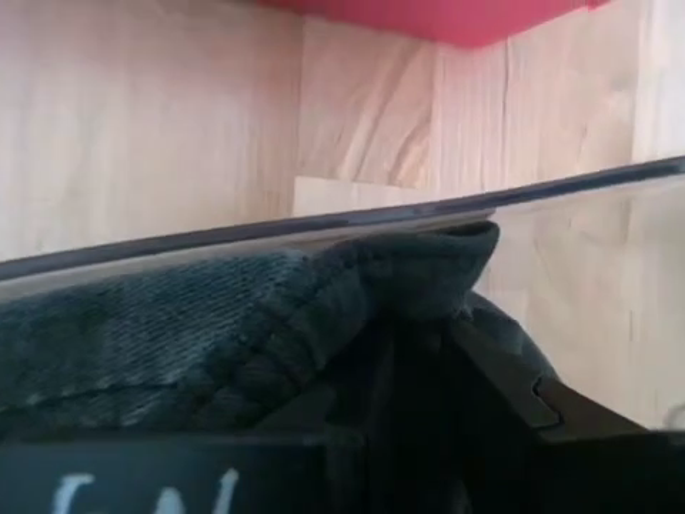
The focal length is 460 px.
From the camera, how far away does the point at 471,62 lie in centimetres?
16.1

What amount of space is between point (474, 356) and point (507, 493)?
23mm

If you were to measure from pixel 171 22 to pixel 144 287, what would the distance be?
0.077m

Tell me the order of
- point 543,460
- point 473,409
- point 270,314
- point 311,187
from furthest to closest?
point 311,187
point 270,314
point 473,409
point 543,460

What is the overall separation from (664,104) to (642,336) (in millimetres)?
98

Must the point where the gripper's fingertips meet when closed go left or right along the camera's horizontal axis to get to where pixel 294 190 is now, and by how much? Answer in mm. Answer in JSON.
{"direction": "left", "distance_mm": 33}

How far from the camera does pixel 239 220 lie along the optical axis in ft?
0.468

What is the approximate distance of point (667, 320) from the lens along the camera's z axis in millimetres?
188

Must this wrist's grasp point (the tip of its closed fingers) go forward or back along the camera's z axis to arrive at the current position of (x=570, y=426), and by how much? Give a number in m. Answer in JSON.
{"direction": "back", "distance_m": 0.052}

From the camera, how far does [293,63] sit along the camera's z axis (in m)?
0.145

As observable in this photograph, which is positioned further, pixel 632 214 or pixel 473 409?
pixel 632 214

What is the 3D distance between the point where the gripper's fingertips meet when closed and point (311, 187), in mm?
64

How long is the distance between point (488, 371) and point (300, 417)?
3.1cm

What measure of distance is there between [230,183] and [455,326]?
8.2 cm

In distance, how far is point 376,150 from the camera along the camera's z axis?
153mm

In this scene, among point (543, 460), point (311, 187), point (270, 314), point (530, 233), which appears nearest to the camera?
point (543, 460)

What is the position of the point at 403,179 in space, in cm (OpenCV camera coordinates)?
(2.1, -2.6, 15.6)

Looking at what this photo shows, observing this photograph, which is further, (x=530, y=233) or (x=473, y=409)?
(x=530, y=233)

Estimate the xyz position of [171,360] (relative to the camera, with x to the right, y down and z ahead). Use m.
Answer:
(-0.041, 0.025, 0.113)

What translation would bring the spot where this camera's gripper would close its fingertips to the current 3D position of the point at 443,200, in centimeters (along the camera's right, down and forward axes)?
(1.7, -4.0, 5.1)

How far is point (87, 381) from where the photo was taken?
116mm

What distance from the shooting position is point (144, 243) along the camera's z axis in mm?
136

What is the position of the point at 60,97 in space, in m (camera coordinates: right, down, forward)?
(-0.076, -0.043, 0.131)

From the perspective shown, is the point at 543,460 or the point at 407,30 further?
the point at 407,30

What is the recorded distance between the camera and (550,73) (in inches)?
6.69

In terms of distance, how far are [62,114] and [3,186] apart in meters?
0.024

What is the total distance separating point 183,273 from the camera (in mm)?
120
